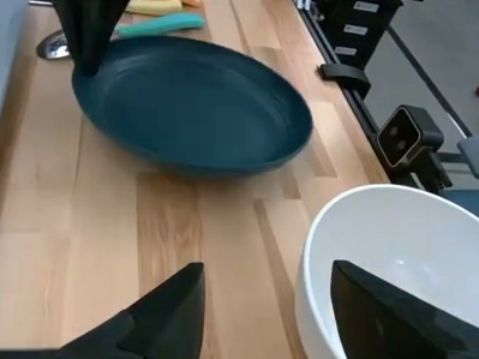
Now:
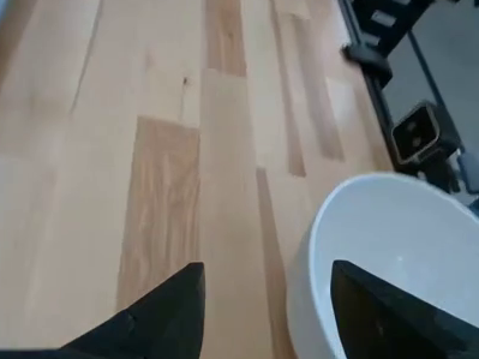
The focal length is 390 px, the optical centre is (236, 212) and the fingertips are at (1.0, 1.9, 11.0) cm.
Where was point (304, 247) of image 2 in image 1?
[301, 260]
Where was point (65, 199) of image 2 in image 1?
[81, 262]
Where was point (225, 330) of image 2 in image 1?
[245, 355]
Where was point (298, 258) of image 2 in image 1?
[299, 274]
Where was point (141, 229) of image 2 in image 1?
[154, 275]
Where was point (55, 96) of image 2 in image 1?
[57, 169]
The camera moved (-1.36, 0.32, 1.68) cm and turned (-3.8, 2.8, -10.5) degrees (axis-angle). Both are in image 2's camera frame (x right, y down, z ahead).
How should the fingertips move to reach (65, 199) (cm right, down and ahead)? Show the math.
Match in image 1: (81, 262)
Lens distortion: small
Corrected for the turn = (81, 262) rotated by (3.8, -2.8, 10.5) degrees = (55, 206)
Disparity in x = 55 − 65 = -10 px
Pixels from centre = 55 − 236 = -181 px
Depth = (focal length × move right − pixels from centre × move ahead) / disparity = (390 × (-1.36) − (-181) × 1.68) / (-10) = (-530.4 − (-304.08)) / (-10) = -226.32 / (-10) = 22.6 cm
Right of the camera = (x − centre x) × depth / focal length = (65 − 236) × 22.6 / 390 = -9.9 cm
Down from the camera = (y − centre y) × depth / focal length = (199 − 212) × 22.6 / 390 = -0.8 cm
From the fingertips = (right, down, depth) − fingertips = (-9.9, -0.8, 22.6) − (1.0, 1.9, 11.0) = (-10.9, -2.7, 11.6) cm
Between the fingers? no
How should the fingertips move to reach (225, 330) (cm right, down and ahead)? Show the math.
Match in image 1: (245, 355)
Lens distortion: small
Corrected for the turn = (245, 355) rotated by (3.8, -2.8, 10.5) degrees = (203, 324)
Disparity in x = 203 − 225 = -22 px
Pixels from centre = 203 − 236 = -33 px
Depth = (focal length × move right − pixels from centre × move ahead) / disparity = (390 × (-1.36) − (-33) × 1.68) / (-22) = (-530.4 − (-55.44)) / (-22) = -474.96 / (-22) = 21.6 cm
Right of the camera = (x − centre x) × depth / focal length = (225 − 236) × 21.6 / 390 = -0.6 cm
Down from the camera = (y − centre y) × depth / focal length = (330 − 212) × 21.6 / 390 = 6.5 cm
From the fingertips = (right, down, depth) − fingertips = (-0.6, 6.5, 21.6) − (1.0, 1.9, 11.0) = (-1.6, 4.6, 10.6) cm
Between the fingers? no
